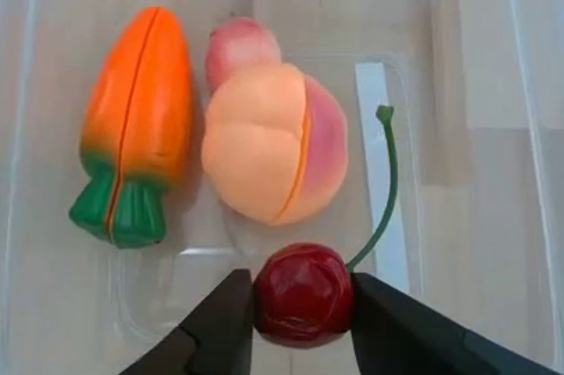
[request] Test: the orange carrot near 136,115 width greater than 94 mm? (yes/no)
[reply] no
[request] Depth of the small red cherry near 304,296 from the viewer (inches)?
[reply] 3.9 in
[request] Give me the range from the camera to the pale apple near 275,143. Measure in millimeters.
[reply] 139 mm
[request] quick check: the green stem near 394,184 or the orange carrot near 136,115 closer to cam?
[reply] the orange carrot
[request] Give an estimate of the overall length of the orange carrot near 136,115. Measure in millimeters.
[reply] 91 mm
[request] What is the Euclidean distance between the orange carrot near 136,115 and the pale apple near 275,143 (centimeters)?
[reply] 4.9 cm
